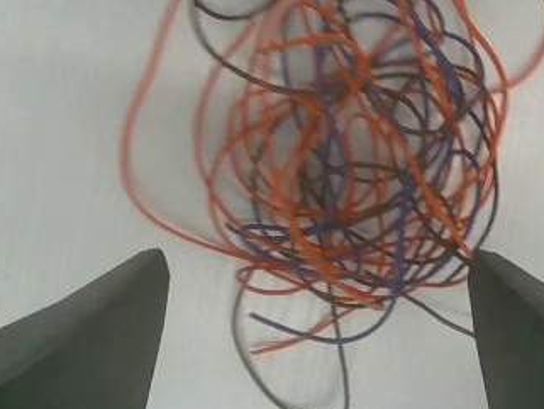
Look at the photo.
For the log: distance between pixel <482, 126> and pixel <214, 90>? Give it in cm. Reply in plain English. Answer: About 10.7 centimetres apart.
Report the point-to-point distance between pixel <429, 226> and pixel <92, 90>. Give it in cm. Reply in plain English. Answer: approx 14.3 centimetres
How far does pixel <482, 126> lie from the point of view of this shot? Give it in cm. Reply in plain English. Answer: Pixel <482, 126> sits about 25.9 centimetres away.
Let me know the depth of pixel <92, 90>. Give it in cm. Reply in plain English. Answer: Close to 27.3 centimetres.
the camera and pixel <39, 285> more than 70 centimetres apart? Answer: No.
Which is at less depth: pixel <429, 226> or pixel <16, 364>? Reply in plain English. Answer: Pixel <16, 364> is closest.
